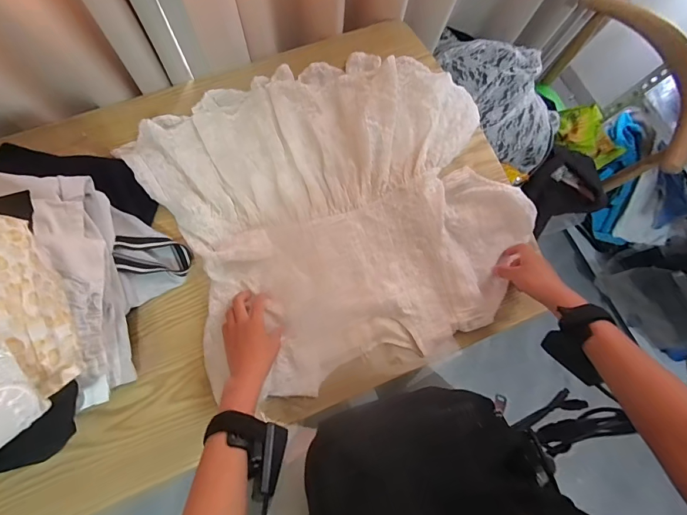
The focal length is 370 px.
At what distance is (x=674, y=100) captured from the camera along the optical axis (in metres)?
0.833

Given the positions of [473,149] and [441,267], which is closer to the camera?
[441,267]

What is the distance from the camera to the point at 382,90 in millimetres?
617

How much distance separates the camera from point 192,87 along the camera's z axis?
0.637 m

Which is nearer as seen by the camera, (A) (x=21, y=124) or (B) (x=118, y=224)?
(B) (x=118, y=224)

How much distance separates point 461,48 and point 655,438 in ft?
2.759

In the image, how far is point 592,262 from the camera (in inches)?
51.81

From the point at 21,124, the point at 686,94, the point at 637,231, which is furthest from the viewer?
the point at 637,231

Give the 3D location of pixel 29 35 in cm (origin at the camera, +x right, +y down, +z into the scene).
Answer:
(-43.9, -31.0, 47.7)

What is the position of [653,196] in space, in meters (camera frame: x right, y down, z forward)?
(0.913, -0.186, 1.146)

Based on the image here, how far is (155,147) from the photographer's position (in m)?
0.575

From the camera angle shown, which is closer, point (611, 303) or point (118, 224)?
point (118, 224)

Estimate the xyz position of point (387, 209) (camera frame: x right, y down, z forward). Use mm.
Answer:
(70, -79, 604)

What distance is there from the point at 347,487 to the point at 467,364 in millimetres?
995

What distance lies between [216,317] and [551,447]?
448 millimetres

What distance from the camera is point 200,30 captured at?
1.792 ft

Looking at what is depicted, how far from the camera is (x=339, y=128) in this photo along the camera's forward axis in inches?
24.60

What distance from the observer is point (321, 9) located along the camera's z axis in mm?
621

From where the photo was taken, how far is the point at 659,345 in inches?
48.28

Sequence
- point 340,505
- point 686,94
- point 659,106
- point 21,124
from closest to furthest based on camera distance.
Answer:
1. point 340,505
2. point 21,124
3. point 686,94
4. point 659,106

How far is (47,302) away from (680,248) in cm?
159.9

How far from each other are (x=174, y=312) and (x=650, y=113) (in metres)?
1.136

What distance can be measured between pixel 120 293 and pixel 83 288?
68mm
